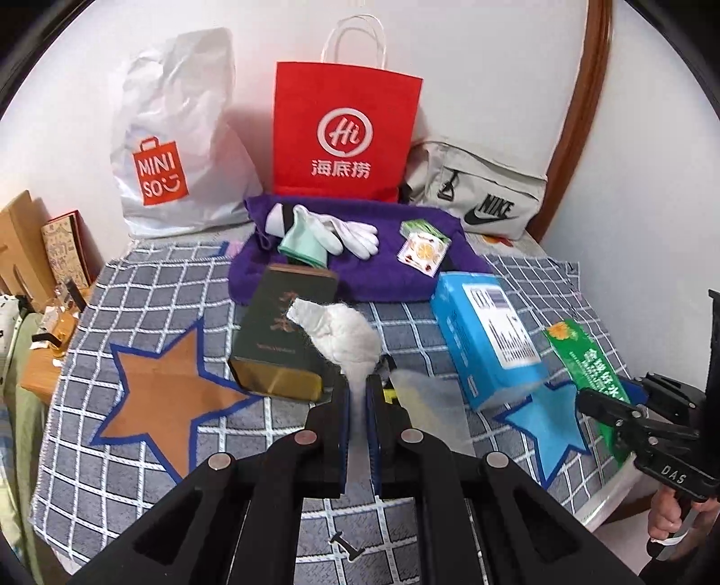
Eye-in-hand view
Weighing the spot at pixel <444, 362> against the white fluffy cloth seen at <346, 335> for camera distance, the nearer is the white fluffy cloth seen at <346, 335>.
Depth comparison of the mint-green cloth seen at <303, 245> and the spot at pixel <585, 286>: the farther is the spot at pixel <585, 286>.
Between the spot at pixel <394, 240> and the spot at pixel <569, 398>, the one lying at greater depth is the spot at pixel <394, 240>.
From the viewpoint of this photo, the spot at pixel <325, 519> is eighteen centimetres away.
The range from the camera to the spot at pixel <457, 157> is forty-three centimetres.
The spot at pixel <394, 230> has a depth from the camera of forty-six centimetres.
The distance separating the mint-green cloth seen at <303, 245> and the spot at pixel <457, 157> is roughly thirty-four centimetres.
